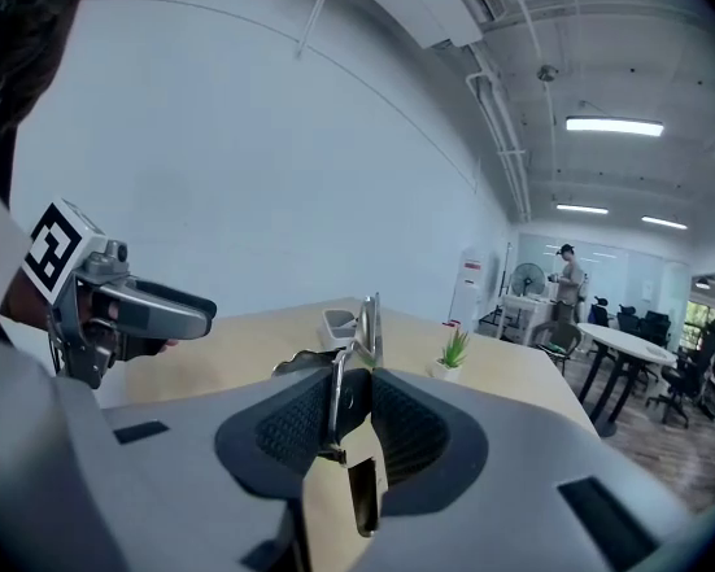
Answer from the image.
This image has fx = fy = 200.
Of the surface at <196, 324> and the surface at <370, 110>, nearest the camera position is the surface at <196, 324>.
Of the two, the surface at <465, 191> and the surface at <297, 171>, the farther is the surface at <465, 191>.
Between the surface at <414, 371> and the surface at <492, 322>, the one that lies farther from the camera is the surface at <492, 322>.
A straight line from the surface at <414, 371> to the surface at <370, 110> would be 1.453 metres long.
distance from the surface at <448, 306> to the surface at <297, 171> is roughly 2.273 metres
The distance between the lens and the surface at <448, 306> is 2.379 metres.
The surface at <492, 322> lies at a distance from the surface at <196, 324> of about 4.671 metres.
